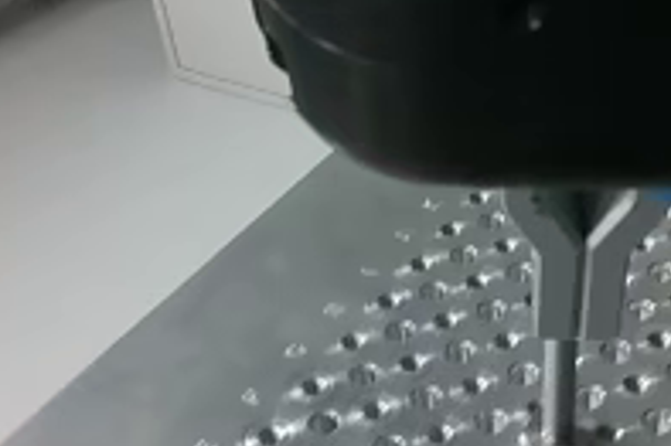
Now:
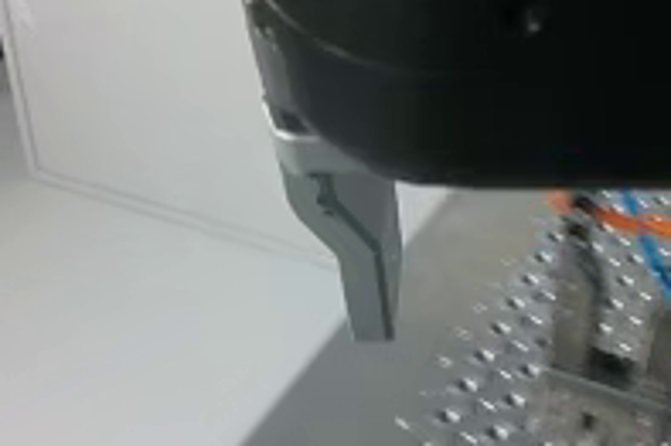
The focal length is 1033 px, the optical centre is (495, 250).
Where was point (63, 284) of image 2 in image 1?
[202, 175]
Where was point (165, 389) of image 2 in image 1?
hidden
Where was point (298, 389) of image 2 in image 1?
[320, 172]
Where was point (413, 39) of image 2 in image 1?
on the gripper
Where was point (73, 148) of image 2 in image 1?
[208, 44]
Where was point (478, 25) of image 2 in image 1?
on the gripper
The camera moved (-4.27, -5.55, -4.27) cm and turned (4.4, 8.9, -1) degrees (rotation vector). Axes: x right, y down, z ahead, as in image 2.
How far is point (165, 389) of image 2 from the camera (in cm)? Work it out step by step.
In image 1: hidden, so can't triangulate
Estimated depth ≈ 134.6 cm
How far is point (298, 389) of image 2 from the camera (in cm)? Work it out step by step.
In image 1: (320, 172)
Lens distortion: small
With the camera's turn undone = (320, 172) rotated by (-4.4, -8.9, 1) degrees = (151, 246)
Parallax in x = 151 - 298 = -147 px
Pixels from centre = 151 - 495 = -344 px
Depth = (focal length × move right - pixels from centre × move ahead) / parallax = (1033 × (-4.27) - (-344) × (-4.27)) / (-147) = (-4410.91 - 1468.88) / (-147) = -5879.79 / (-147) = 40.0 cm
